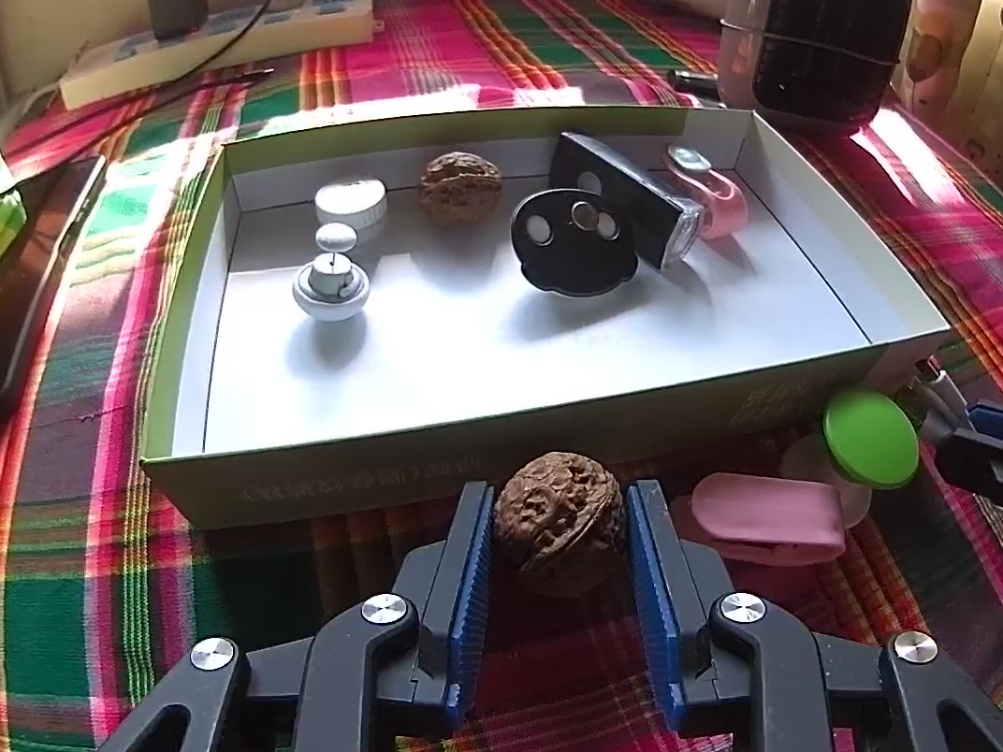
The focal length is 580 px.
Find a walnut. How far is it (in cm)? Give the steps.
Pixel: (460, 189)
Edge pixels: (419, 187), (501, 187)
Apparent size = 501 - 419 = 82 px
Actual size ≈ 3.1 cm
Depth = focal length * actual size / apparent size = 580 * 3.1 / 82 = 21.9 cm
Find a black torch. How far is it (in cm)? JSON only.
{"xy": [627, 203], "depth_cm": 21.3}
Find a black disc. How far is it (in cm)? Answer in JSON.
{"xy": [573, 240], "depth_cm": 19.8}
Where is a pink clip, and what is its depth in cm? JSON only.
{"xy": [711, 189], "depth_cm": 23.5}
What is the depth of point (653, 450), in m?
0.16
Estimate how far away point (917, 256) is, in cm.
25.8
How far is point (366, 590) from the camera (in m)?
0.13
